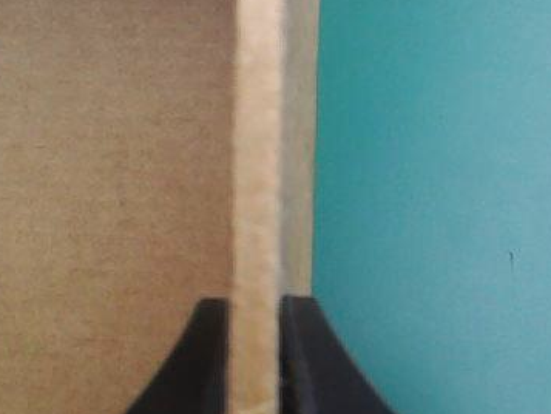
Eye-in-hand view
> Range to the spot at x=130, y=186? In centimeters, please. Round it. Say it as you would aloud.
nineteen centimetres
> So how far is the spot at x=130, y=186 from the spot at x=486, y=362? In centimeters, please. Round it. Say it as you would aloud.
twenty-seven centimetres
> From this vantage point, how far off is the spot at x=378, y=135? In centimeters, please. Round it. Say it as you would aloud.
forty-six centimetres
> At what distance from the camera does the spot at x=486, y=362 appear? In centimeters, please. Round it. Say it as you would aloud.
forty centimetres
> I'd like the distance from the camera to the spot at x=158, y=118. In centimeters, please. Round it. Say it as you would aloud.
nineteen centimetres
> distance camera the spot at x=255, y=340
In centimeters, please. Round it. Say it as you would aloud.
nine centimetres
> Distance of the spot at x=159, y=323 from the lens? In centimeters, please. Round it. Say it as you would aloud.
nineteen centimetres
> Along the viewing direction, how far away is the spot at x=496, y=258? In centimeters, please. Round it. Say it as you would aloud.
forty-two centimetres
